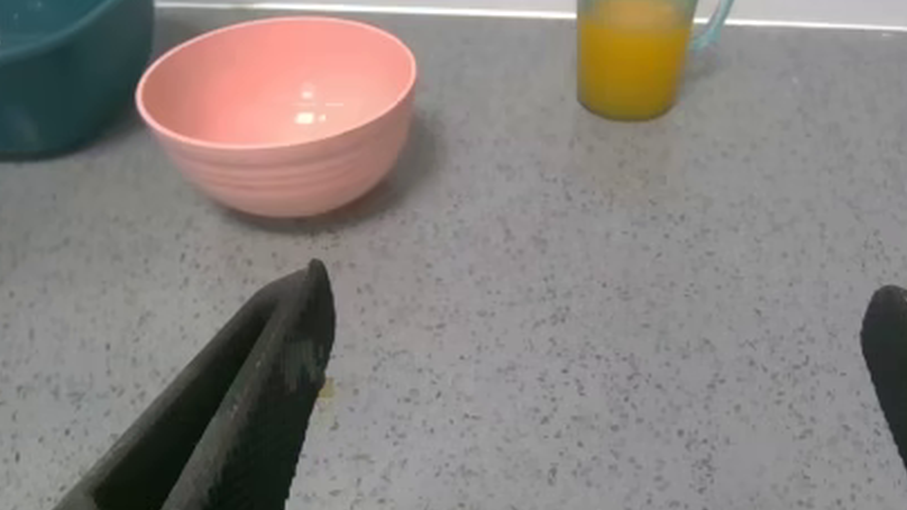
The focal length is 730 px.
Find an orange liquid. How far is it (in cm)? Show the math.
Pixel: (634, 25)
Opposite edges: (580, 53), (685, 53)
Apparent size = 685 - 580 = 105 px
Physical size: about 7.0 cm
Depth = focal length * physical size / apparent size = 730 * 7.0 / 105 = 48.7 cm
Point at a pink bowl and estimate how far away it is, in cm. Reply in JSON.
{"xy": [275, 99], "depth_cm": 45.8}
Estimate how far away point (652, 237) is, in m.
0.422
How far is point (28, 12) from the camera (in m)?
0.547
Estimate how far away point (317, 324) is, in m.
0.114
